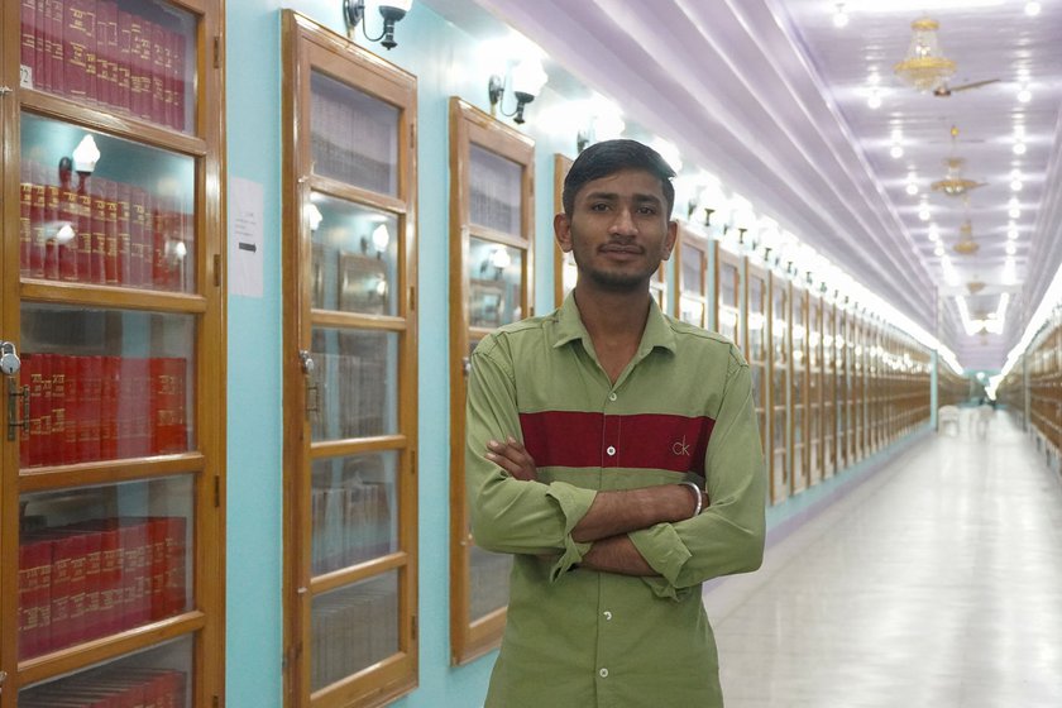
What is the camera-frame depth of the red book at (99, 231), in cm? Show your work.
Edge pixels: (97, 180), (99, 283)
Real size across the line of sight ≈ 28.5 cm
Size in the image = √((99 - 97)² + (283 - 180)²) = 103 px
Focal length ≈ 1230 px
Distance from the camera = focal length × real size / size in the image = 1230 × 28.5 / 103 = 340.3 cm
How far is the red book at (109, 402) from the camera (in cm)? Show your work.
Edge pixels: (111, 356), (108, 460)
Real size across the line of sight ≈ 28.9 cm
Size in the image = √((111 - 108)² + (460 - 356)²) = 104 px
Distance from the camera = focal length × real size / size in the image = 1230 × 28.9 / 104 = 341.8 cm
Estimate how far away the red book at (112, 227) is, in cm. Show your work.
Edge pixels: (113, 183), (113, 284)
Real size across the line of sight ≈ 28.2 cm
Size in the image = 284 - 183 = 101 px
Distance from the camera = focal length × real size / size in the image = 1230 × 28.2 / 101 = 343.4 cm
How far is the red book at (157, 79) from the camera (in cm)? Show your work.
Edge pixels: (158, 25), (158, 122)
Real size across the line of sight ≈ 28.5 cm
Size in the image = 122 - 25 = 97 px
Distance from the camera = focal length × real size / size in the image = 1230 × 28.5 / 97 = 361.4 cm
